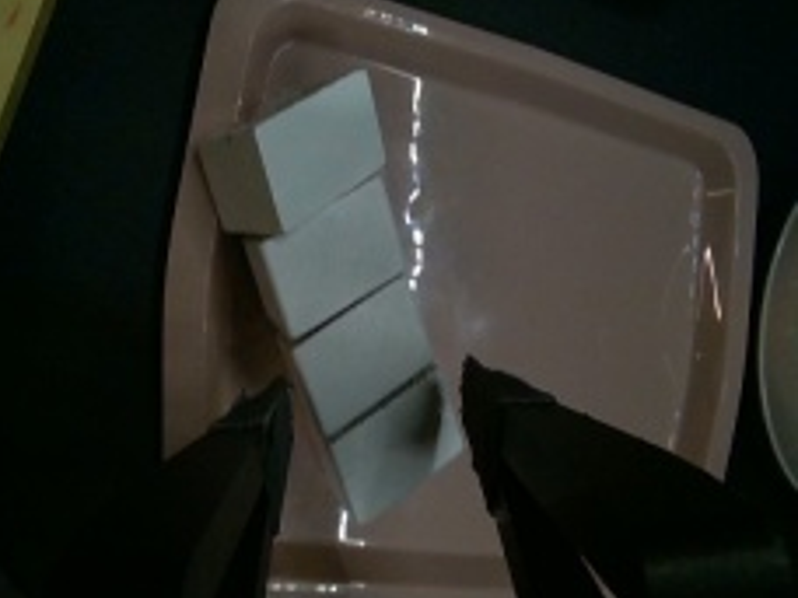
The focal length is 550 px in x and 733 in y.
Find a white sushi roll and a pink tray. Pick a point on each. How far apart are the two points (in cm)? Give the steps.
White sushi roll: at (341, 271), depth ≈ 15.1 cm
Pink tray: at (621, 218), depth ≈ 22.1 cm
Gap across the image ≈ 11.4 cm
Depth gap = 22.1 − 15.1 = 7.0 cm
Total distance = √(gap across the image² + depth gap²) = √(11.4² + 7.0²) = 13.4 cm
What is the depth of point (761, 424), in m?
0.245
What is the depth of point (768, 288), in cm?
22.9
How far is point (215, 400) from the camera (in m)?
0.179
